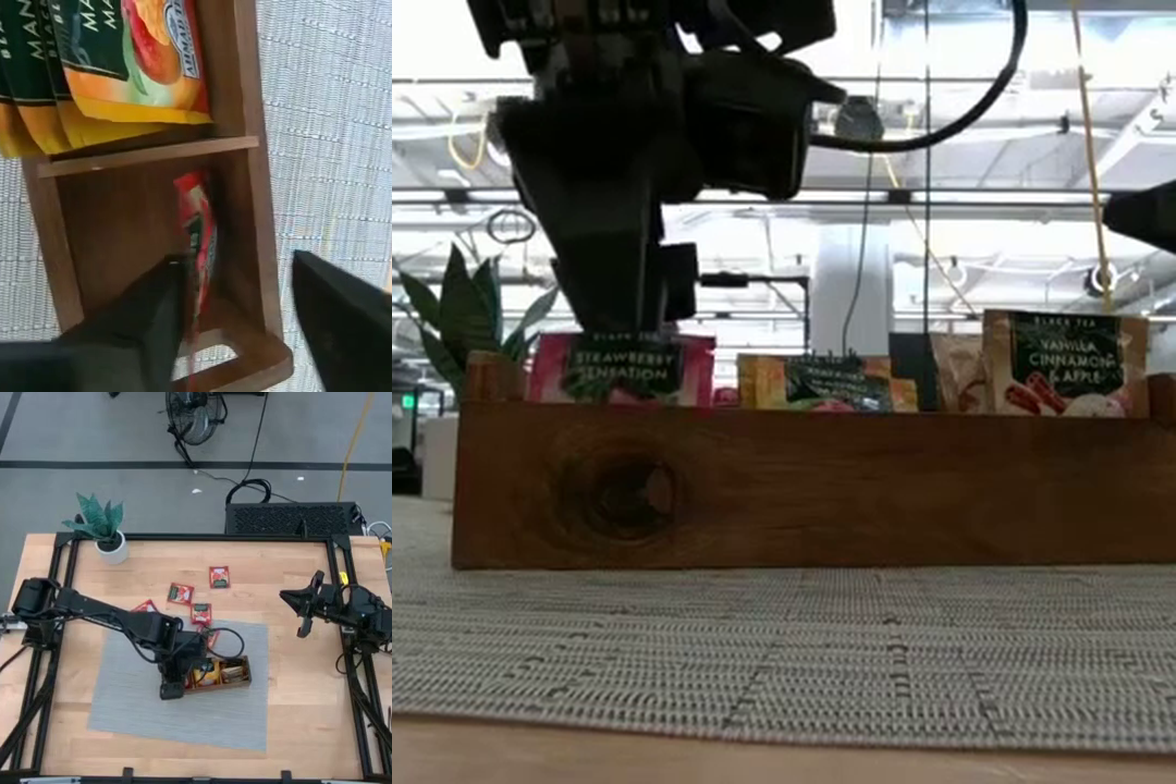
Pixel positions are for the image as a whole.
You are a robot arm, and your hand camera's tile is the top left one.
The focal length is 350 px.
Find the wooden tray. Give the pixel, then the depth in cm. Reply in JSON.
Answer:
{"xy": [249, 142], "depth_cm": 11.3}

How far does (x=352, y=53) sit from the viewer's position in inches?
7.65

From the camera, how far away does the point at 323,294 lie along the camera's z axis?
81 millimetres

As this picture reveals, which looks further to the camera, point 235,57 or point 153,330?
point 235,57

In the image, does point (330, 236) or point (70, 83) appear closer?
point (70, 83)

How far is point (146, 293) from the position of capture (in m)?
0.076

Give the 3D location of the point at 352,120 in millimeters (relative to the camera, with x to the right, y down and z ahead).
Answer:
(90, -44, 201)

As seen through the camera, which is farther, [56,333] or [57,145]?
[56,333]

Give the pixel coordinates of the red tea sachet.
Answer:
[198, 235]

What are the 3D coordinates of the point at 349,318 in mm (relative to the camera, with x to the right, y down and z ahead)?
(31, 25, 70)

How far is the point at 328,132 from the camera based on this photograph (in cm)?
19.6

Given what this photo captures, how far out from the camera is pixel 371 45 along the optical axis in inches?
7.81

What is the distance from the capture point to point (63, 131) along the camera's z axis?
0.277 feet

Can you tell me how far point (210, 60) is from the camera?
0.384 feet

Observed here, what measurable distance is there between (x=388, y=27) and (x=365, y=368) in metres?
0.204

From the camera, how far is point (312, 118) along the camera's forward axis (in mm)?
191

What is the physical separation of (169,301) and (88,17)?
7.1cm

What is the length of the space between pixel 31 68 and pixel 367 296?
0.088m

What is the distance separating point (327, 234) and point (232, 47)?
0.446 ft
